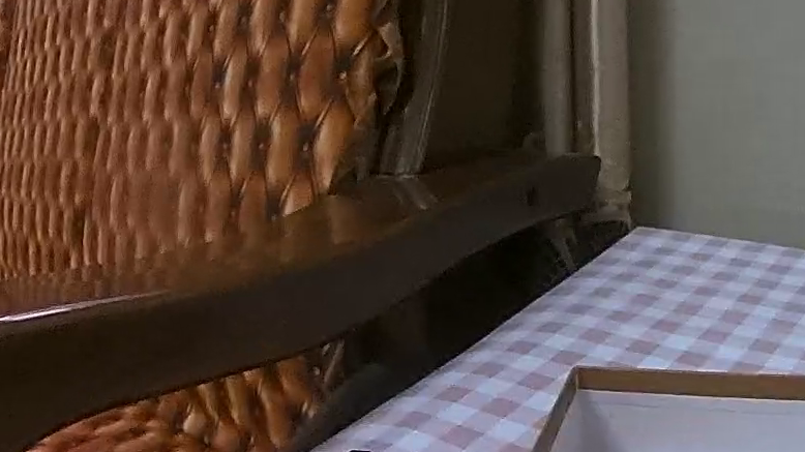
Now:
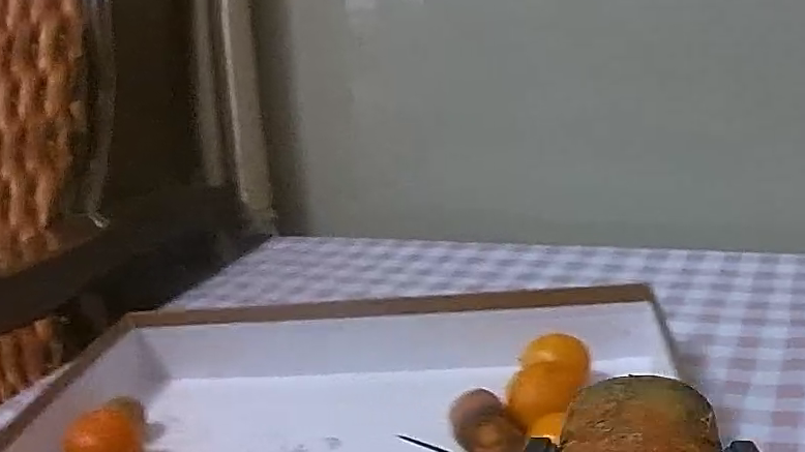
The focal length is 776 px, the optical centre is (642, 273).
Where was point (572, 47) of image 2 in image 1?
out of view
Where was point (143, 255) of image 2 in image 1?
[485, 242]
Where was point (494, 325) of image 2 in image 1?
out of view
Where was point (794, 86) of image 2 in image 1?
out of view
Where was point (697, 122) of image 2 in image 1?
out of view
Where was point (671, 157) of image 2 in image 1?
out of view
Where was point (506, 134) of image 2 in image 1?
out of view
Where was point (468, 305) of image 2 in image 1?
out of view
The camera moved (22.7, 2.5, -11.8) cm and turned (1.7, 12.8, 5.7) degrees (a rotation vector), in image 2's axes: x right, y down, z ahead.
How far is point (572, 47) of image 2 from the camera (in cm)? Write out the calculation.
In image 1: out of view, so can't triangulate
Depth by eye ≈ 64.3 cm
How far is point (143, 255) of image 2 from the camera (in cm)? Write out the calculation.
In image 1: (485, 242)
Lens distortion: too large to triangulate
Depth by eye ≈ 57.1 cm
